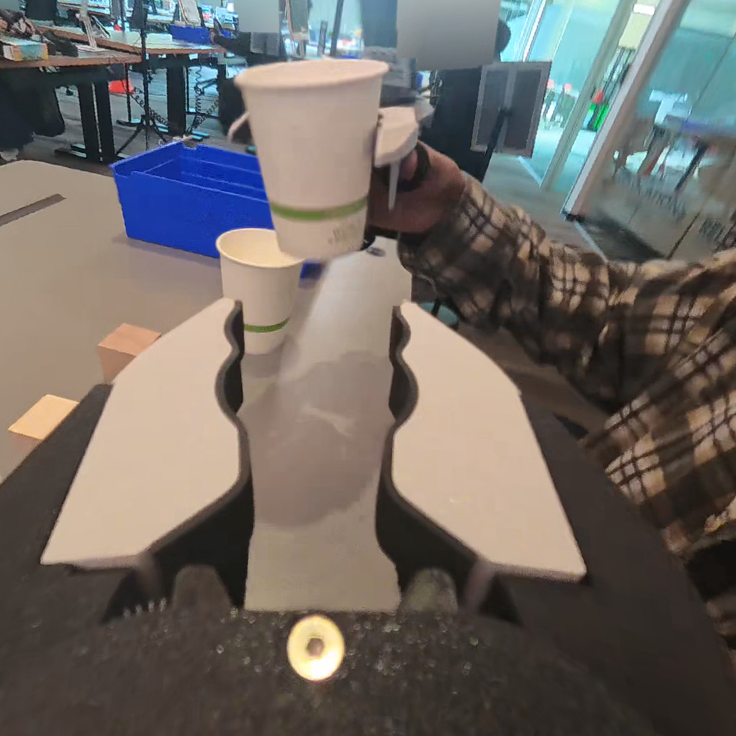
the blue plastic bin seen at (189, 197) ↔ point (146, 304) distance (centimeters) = 17
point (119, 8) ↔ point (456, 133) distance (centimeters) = 356
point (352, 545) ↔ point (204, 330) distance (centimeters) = 26
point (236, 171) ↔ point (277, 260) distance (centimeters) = 38
